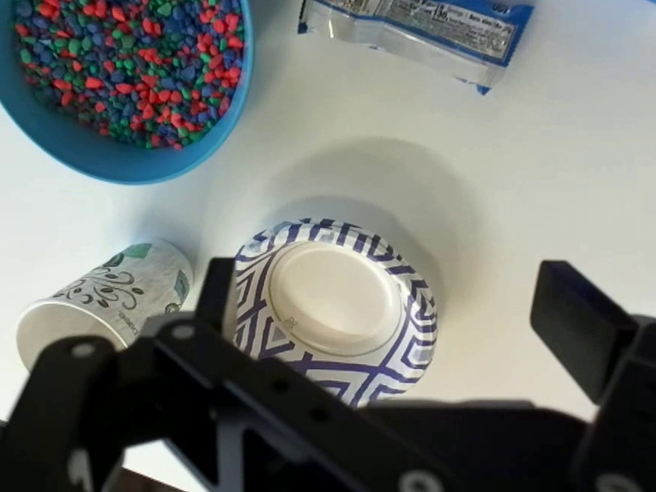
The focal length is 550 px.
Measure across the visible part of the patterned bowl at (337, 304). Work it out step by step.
Physical size ≈ 14.3 cm
Opposite edges: (236, 257), (431, 354)
Size in pixels = √((431 - 236)² + (354 - 257)²) = 218 px
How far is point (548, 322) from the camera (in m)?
0.152
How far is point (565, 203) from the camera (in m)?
0.337
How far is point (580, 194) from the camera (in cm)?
33.2
